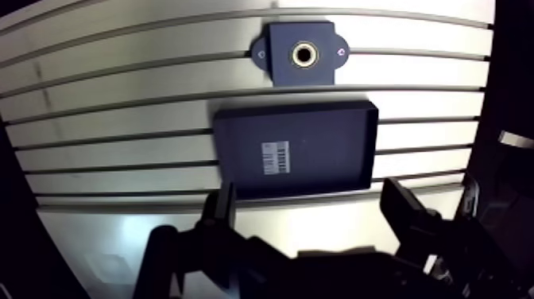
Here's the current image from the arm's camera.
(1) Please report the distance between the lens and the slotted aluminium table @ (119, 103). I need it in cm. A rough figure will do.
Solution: About 39 centimetres
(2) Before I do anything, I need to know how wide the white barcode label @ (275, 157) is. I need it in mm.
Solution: About 36 millimetres
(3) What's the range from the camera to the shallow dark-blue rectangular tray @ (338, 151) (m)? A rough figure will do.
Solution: About 0.42 metres
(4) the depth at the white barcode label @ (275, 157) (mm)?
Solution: About 421 millimetres
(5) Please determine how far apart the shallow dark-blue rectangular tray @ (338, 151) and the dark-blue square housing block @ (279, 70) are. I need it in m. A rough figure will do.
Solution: About 0.15 metres
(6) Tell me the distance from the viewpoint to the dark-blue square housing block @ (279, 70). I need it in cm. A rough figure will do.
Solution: About 34 centimetres
